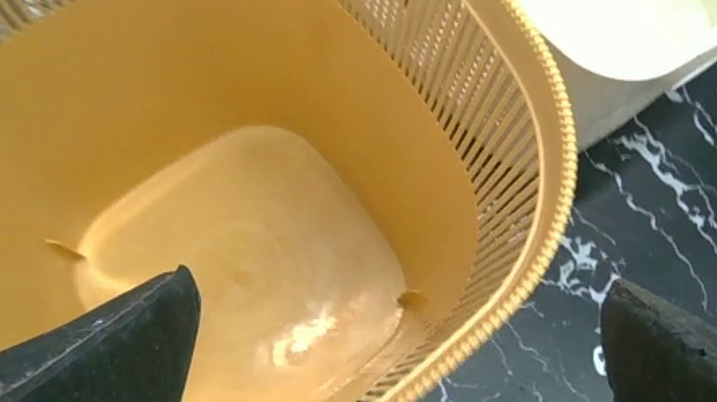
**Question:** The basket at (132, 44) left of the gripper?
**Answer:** yes

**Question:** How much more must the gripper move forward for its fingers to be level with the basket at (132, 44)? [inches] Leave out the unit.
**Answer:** 9.0

